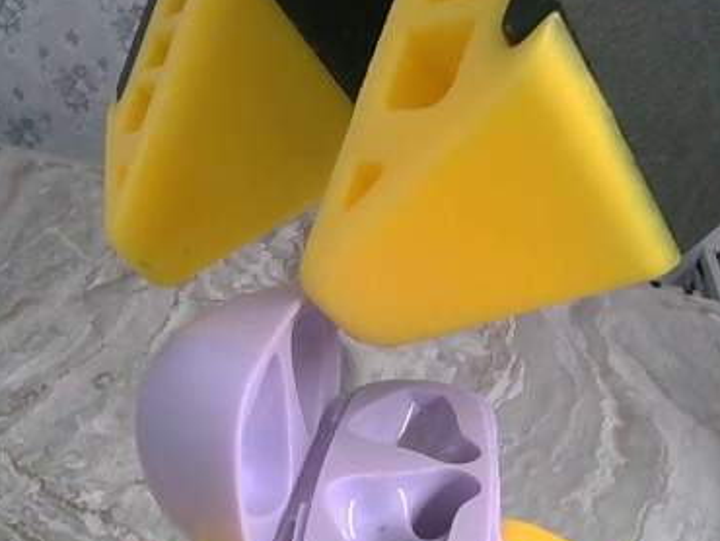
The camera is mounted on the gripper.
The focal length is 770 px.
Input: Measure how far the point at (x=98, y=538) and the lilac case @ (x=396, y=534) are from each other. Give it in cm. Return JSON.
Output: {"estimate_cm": 35.7}
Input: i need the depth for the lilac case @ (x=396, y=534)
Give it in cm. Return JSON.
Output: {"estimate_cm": 7.7}
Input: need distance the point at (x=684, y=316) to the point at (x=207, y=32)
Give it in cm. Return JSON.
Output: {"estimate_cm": 56.3}
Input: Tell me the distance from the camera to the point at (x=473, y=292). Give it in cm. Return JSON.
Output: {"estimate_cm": 8.8}
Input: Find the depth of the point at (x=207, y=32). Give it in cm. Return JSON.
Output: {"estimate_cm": 13.8}
